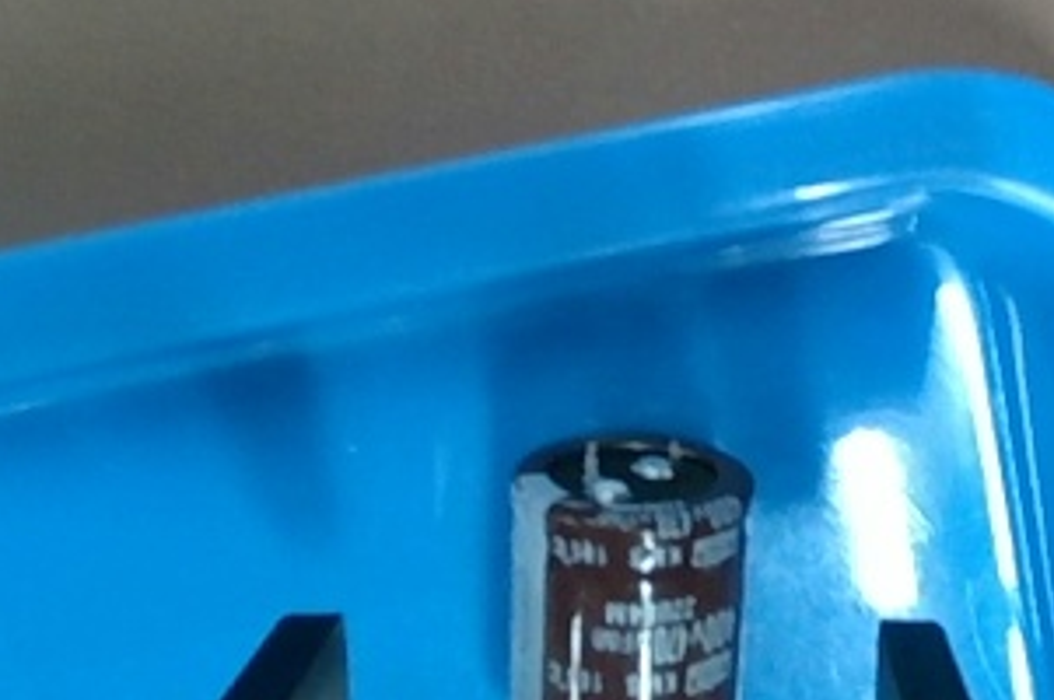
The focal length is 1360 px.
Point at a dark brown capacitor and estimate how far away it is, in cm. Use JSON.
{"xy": [639, 652], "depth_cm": 16.1}
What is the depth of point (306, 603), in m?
0.19
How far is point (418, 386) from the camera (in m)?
0.18
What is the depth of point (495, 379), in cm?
18.2
